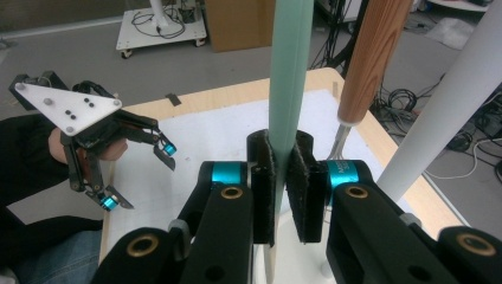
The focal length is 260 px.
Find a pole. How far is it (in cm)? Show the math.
Location: (455, 101)
Endpoints: (435, 92), (470, 115)
Span in pixels = sqrt((470 - 435)^2 + (115 - 92)^2) = 42 px
True span: about 1.9 cm
Depth = focal length * true span / span in pixels = 260 * 1.9 / 42 = 11.8 cm
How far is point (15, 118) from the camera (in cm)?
38.0
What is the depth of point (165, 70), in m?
1.800
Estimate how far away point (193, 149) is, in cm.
53.4
